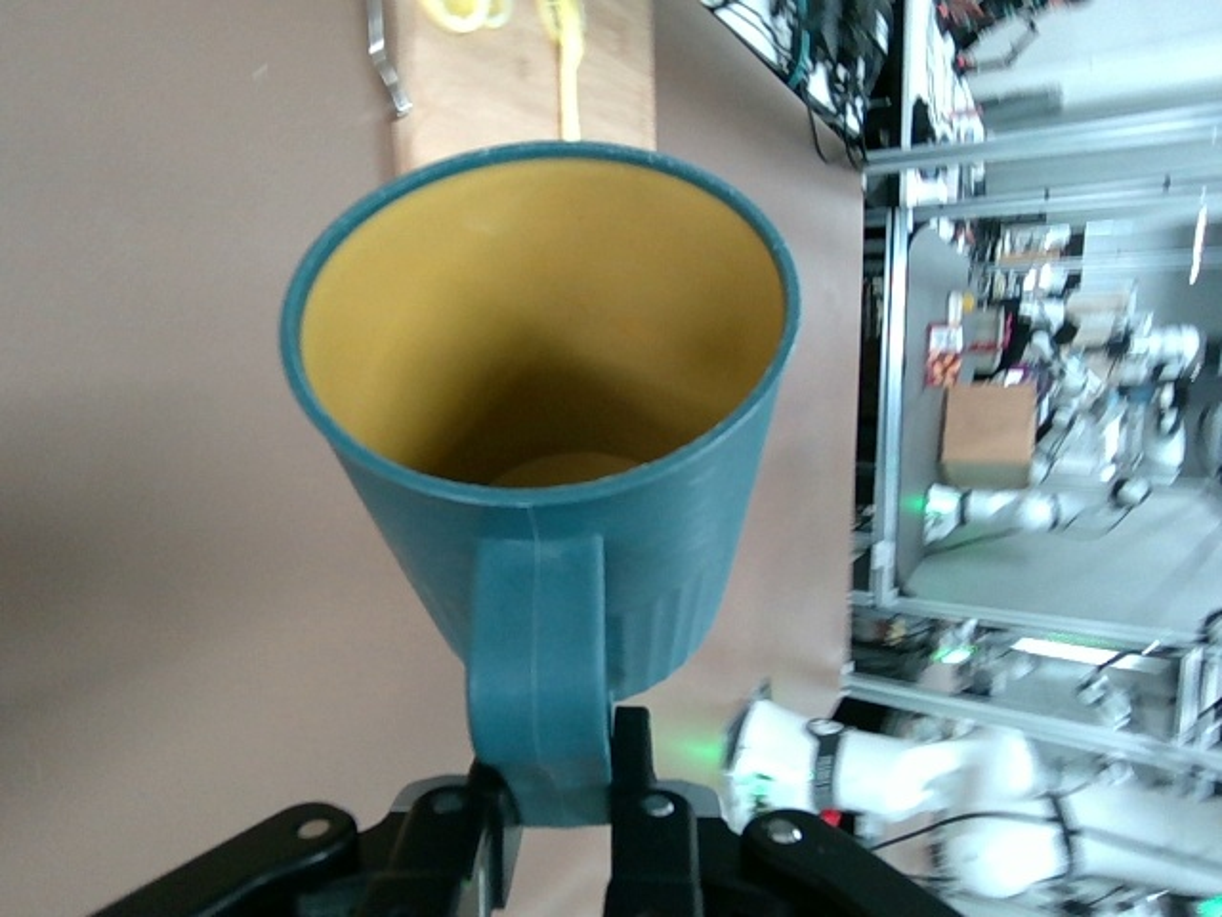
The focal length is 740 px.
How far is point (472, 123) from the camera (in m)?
0.498
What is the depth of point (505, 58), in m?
0.522
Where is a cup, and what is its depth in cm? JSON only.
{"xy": [537, 339], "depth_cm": 16.1}
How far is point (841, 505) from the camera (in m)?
1.616
